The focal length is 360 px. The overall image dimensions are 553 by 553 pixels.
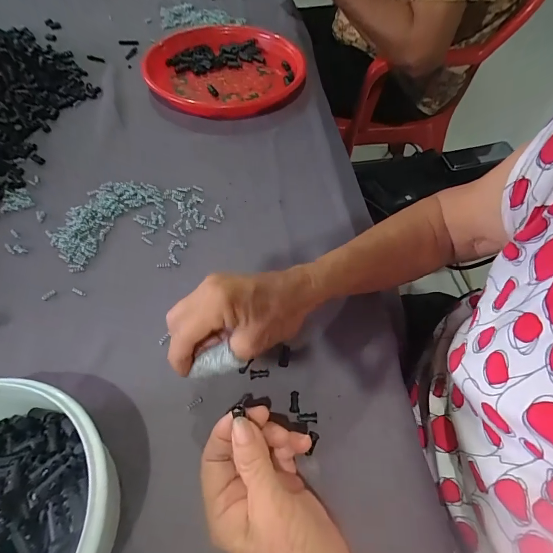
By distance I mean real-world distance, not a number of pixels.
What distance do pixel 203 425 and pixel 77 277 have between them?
0.667 ft

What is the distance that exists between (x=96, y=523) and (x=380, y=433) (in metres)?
0.209

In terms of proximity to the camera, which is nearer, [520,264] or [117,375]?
[520,264]

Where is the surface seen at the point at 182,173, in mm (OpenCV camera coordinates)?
(-118, -128, 453)

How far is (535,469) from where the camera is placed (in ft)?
0.747

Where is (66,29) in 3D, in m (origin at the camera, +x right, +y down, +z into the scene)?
(-0.378, -0.444, 0.653)

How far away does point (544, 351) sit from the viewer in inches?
8.58

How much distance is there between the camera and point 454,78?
0.767 meters

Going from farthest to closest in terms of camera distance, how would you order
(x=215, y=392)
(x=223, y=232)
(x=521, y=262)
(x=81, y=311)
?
(x=223, y=232), (x=81, y=311), (x=215, y=392), (x=521, y=262)

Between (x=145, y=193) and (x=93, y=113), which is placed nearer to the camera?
(x=145, y=193)

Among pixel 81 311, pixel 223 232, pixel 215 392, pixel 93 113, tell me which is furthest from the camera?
pixel 93 113

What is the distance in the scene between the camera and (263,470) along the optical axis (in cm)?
22.3

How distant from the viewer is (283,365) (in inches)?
12.89

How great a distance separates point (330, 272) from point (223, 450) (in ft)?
0.498

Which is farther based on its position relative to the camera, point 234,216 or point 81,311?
point 234,216

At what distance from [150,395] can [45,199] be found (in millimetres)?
282

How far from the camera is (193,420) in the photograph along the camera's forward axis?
11.88 inches

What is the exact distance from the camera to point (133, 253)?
393 millimetres

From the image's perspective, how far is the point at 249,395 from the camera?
1.031 feet

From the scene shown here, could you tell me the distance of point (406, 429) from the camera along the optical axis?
0.977 ft

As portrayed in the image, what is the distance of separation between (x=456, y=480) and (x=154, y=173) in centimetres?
45.9

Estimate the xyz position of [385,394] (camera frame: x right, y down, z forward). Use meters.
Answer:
(0.094, 0.102, 0.314)

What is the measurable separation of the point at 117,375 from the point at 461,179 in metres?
0.629
